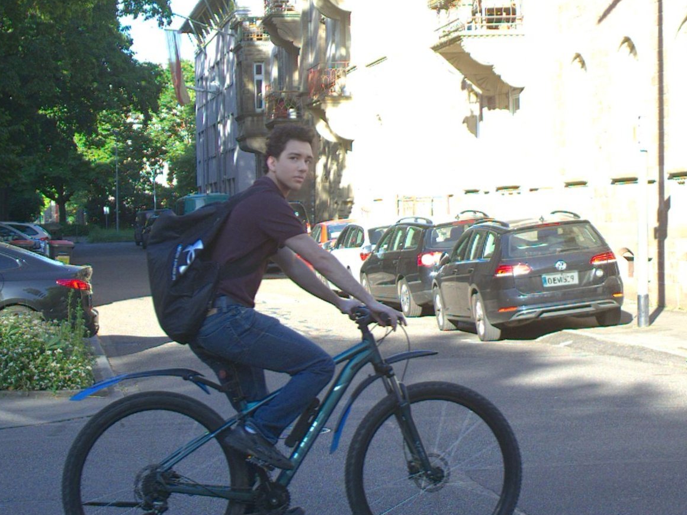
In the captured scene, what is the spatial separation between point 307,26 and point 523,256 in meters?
43.8

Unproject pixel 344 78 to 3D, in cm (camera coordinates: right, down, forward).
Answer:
(3, -568, 6465)

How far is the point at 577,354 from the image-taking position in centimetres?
2256

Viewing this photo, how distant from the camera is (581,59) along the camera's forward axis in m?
34.5

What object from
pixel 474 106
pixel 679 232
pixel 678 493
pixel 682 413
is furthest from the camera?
pixel 474 106

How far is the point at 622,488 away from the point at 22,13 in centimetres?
4812

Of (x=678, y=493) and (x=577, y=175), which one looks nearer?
(x=678, y=493)

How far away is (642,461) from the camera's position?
1145 centimetres

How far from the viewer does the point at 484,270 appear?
83.4 ft

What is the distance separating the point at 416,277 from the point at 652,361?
10.4 meters

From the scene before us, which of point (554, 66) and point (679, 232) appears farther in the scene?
point (554, 66)

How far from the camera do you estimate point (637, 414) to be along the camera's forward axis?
47.4ft

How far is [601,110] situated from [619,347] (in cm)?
1218

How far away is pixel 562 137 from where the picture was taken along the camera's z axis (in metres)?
35.3

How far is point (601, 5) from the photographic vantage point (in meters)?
33.1

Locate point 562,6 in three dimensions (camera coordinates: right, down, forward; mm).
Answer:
(3814, -4326, 35262)

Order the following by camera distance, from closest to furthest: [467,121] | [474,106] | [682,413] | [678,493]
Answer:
1. [678,493]
2. [682,413]
3. [474,106]
4. [467,121]

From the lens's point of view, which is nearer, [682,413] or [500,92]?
[682,413]

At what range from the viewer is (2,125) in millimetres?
72375

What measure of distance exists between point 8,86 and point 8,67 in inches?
26.6

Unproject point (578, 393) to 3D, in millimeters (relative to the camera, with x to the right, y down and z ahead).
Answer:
(1960, 1122, 16952)

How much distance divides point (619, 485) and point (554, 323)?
52.8 feet

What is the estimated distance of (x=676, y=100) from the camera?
28.4 meters
